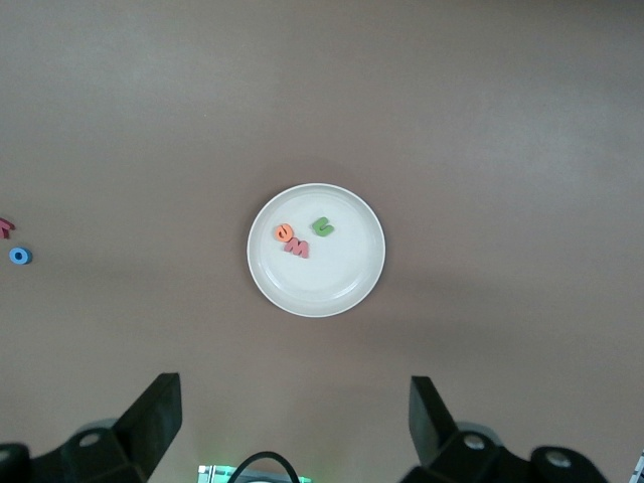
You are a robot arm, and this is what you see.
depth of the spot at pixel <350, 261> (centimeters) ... 58.4
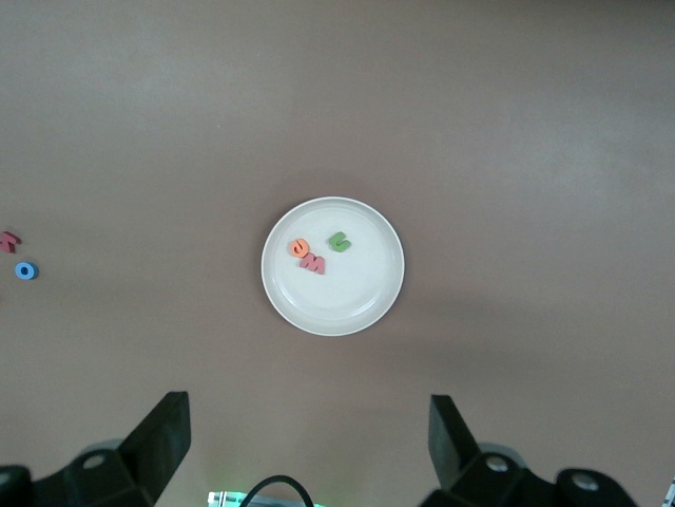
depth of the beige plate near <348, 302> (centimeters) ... 59.8
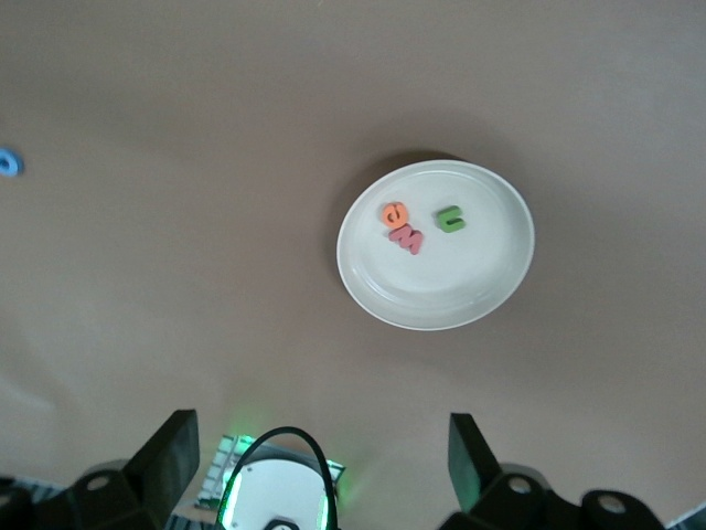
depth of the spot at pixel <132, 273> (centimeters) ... 48.6
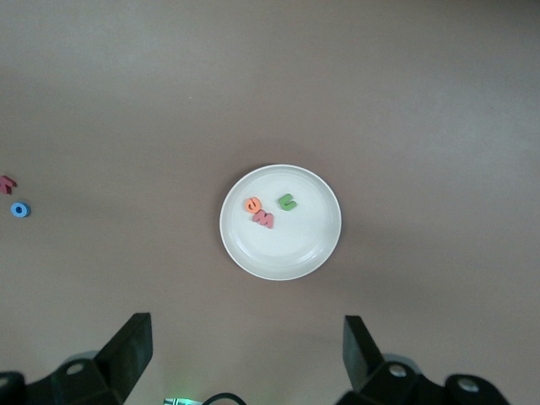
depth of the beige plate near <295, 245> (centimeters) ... 56.2
